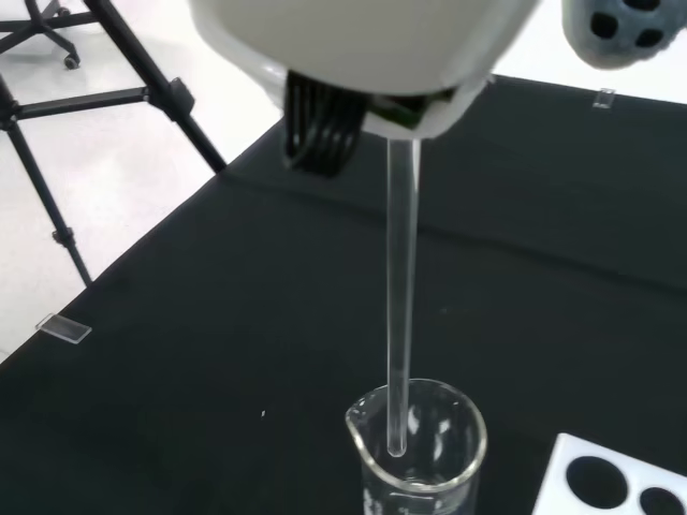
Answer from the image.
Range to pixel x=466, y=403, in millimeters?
352 mm
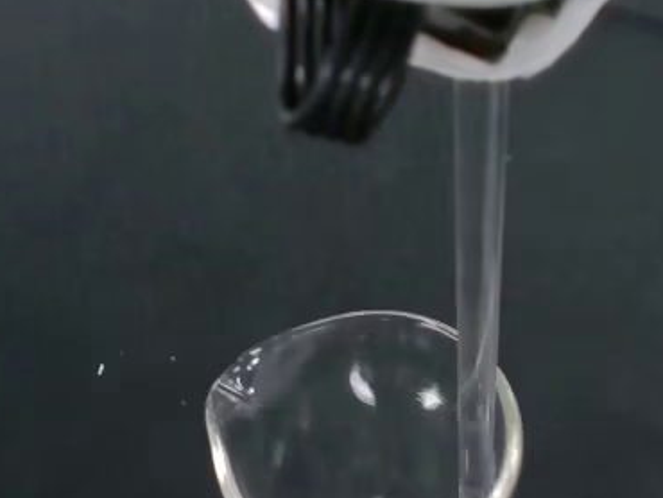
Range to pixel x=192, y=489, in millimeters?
344 mm
